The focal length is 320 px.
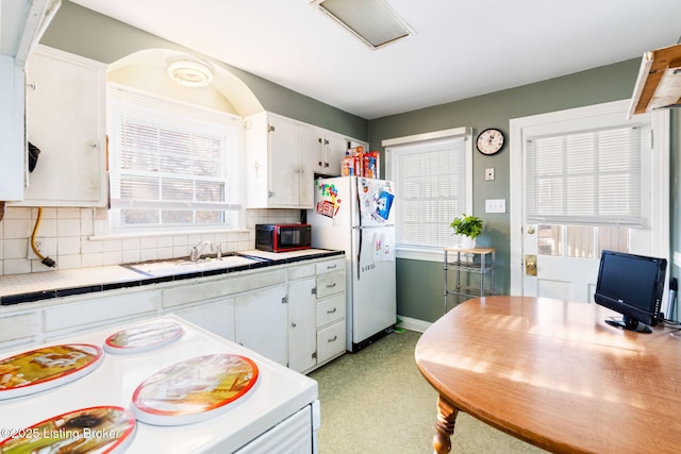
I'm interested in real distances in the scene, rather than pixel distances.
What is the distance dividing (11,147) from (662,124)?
140 inches

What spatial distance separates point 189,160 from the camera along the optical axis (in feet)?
8.71

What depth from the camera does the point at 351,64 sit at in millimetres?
2578

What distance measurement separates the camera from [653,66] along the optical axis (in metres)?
1.12

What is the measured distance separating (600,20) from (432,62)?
1.05m

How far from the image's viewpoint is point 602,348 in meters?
1.26

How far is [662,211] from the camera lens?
238 centimetres

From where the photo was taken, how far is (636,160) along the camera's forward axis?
2518 millimetres

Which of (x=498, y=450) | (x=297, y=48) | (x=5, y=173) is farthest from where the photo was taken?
(x=297, y=48)

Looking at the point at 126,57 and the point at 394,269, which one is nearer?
the point at 126,57

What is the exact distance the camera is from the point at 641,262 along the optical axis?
1.45 m

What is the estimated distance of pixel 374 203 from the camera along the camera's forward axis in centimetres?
322

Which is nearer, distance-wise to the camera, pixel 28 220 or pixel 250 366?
pixel 250 366

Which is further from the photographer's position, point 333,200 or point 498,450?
point 333,200

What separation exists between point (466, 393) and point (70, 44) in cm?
260

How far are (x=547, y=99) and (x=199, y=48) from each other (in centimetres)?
292

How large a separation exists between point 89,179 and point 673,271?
3.92 meters

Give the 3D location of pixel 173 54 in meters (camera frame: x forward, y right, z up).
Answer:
(2.29, -1.19, 1.23)

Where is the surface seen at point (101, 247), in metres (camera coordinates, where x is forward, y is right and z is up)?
(2.11, -1.57, -0.13)

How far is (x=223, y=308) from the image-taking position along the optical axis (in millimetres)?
2082

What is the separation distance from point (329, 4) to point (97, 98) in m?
1.45

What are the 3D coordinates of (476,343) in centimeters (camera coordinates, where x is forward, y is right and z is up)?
(132, 56, -48)

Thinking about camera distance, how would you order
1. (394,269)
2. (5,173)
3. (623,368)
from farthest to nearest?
(394,269) → (623,368) → (5,173)
